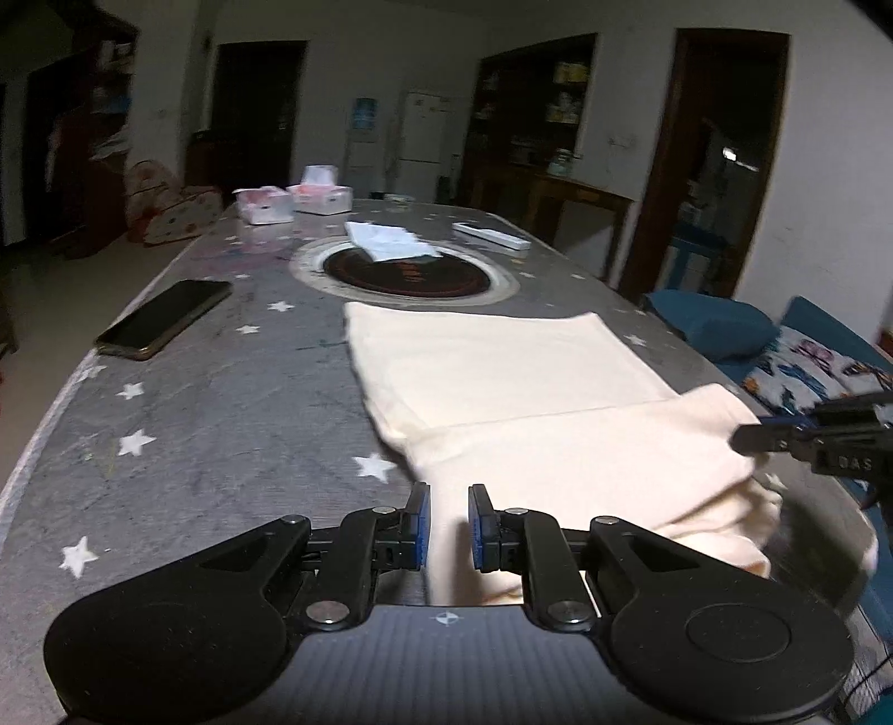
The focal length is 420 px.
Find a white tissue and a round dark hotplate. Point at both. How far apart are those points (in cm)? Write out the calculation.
White tissue: pixel (383, 242), depth: about 63.2 cm
Round dark hotplate: pixel (447, 275), depth: about 55.4 cm
Difference across the image: about 13.2 cm
Depth difference = 63.2 - 55.4 = 7.8 cm
Distance = sqrt(difference across the image^2 + depth difference^2) = sqrt(13.2^2 + 7.8^2) = 15.3 cm
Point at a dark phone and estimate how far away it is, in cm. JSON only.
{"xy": [168, 313], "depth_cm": 32.9}
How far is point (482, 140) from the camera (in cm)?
408.6
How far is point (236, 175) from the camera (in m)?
3.702
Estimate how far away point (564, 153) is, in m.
2.548
